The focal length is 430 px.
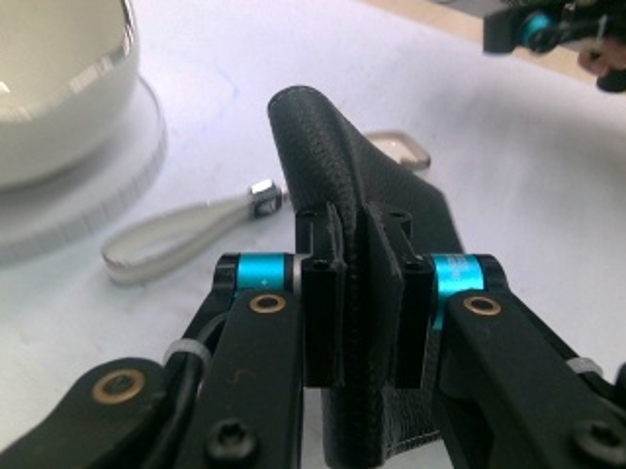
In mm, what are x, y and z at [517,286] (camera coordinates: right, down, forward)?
(108, 27, 225)

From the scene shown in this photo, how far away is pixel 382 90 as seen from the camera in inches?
12.69

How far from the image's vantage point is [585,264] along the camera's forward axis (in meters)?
0.242

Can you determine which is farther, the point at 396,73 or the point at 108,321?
the point at 396,73

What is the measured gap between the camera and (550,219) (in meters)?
0.262

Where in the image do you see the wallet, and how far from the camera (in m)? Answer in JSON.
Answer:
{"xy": [337, 167], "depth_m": 0.125}

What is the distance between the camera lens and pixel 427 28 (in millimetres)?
403

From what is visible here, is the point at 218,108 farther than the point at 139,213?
Yes

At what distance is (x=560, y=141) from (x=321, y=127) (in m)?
0.268

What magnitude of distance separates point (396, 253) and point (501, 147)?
0.251m

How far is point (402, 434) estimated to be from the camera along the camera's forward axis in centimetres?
12.0

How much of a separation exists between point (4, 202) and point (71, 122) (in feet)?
0.190

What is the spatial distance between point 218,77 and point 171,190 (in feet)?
0.378

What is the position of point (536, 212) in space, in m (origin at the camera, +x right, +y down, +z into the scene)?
(0.139, -0.014, 0.264)

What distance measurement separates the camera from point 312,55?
0.339 meters

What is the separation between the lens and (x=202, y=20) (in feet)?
1.141

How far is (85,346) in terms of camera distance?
0.557ft

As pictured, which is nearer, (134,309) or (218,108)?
(134,309)
